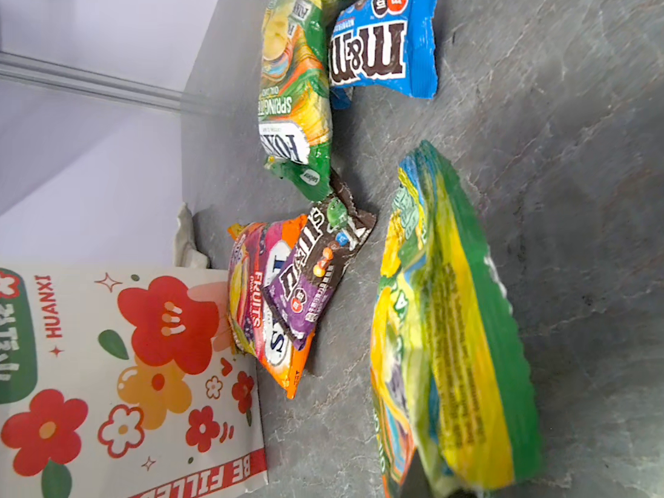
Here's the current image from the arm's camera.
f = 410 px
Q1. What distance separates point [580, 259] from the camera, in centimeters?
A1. 14.0 cm.

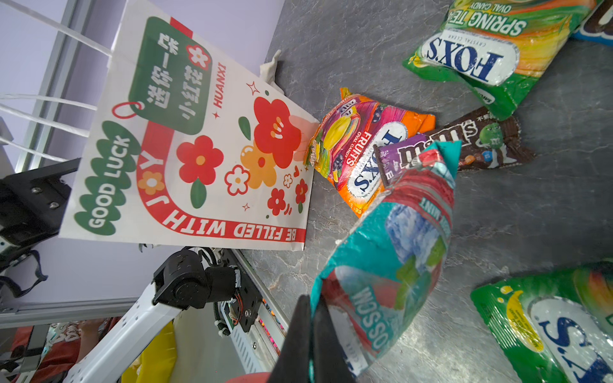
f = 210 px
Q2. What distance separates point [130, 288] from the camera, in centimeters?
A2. 61.7 cm.

